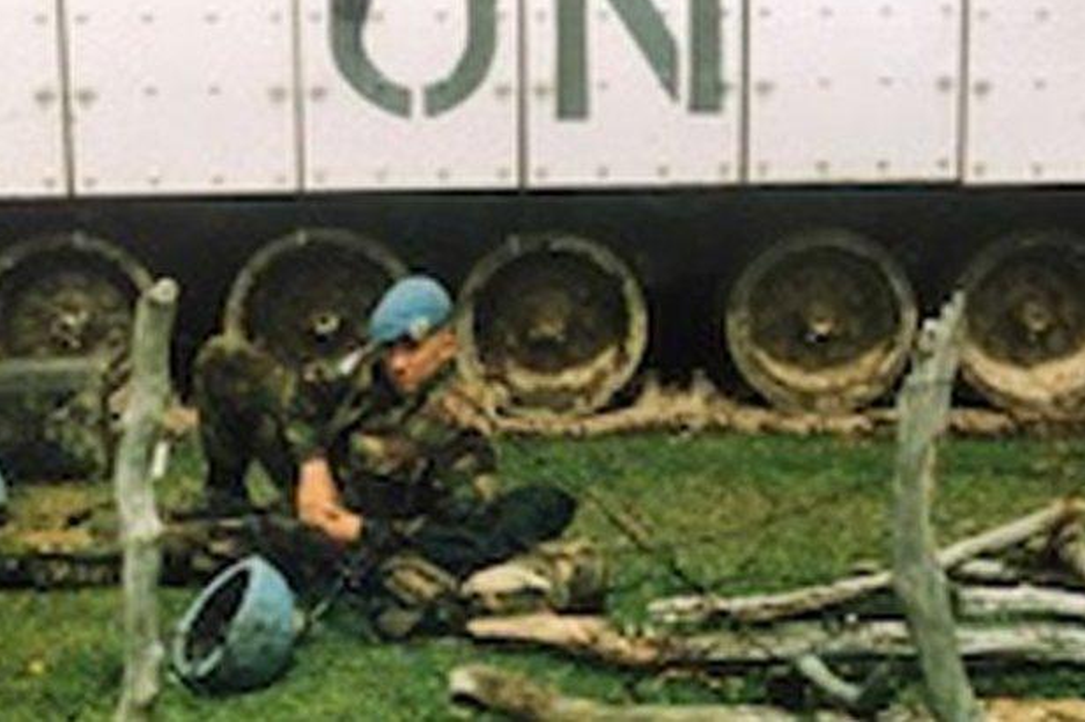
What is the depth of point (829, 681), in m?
6.14
